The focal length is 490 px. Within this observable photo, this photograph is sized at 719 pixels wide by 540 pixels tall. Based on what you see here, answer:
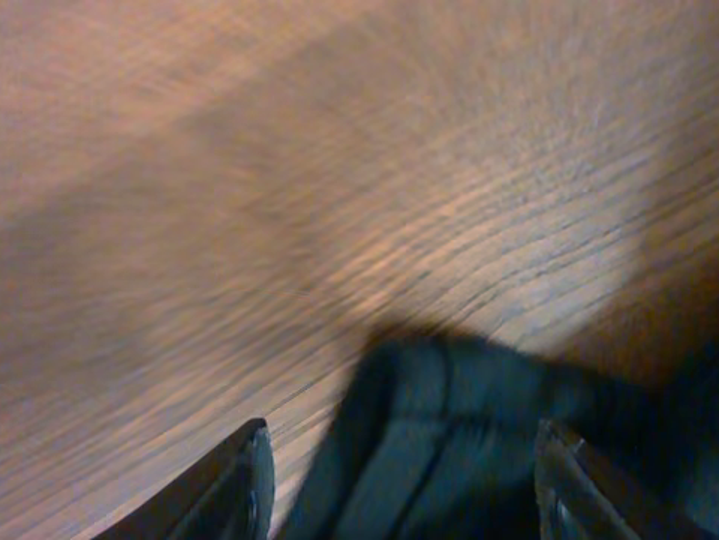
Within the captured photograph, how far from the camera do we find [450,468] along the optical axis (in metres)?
0.135

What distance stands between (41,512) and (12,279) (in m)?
0.062

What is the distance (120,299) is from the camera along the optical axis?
0.131 m

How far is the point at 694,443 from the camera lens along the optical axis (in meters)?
0.135

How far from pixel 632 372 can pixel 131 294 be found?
0.144m

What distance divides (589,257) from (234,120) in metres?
0.105

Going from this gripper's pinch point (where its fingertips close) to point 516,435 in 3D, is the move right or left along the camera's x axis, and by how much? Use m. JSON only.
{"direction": "right", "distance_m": 0.036}

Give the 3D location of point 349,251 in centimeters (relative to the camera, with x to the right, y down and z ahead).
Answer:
(-0.2, -0.5, 13.2)

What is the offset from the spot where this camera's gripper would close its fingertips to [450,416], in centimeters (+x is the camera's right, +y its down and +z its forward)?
(1.6, 0.6, 3.7)

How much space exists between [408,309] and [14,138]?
106 millimetres

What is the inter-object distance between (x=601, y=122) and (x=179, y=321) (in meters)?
0.128

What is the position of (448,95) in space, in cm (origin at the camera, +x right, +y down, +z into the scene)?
(2.4, -4.7, 12.8)

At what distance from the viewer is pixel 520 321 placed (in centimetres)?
13.7

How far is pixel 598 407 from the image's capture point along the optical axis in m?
0.138

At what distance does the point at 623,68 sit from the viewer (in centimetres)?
13.0

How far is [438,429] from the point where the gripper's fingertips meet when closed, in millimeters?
40

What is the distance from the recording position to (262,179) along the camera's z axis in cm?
12.9

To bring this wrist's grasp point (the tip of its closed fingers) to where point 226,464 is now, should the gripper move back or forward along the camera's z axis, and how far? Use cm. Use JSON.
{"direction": "back", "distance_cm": 1.9}

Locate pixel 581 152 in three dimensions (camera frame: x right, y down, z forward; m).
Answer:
(0.063, -0.033, 0.132)

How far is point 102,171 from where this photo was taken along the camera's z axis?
0.416 ft

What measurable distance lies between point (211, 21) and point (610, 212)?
0.388ft

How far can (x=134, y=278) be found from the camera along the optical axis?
5.13 inches
